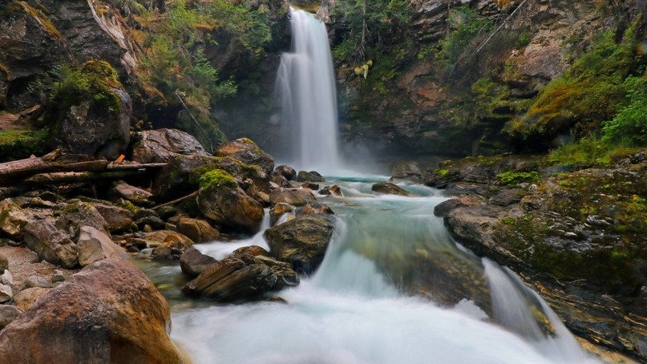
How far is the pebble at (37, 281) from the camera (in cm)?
419.5
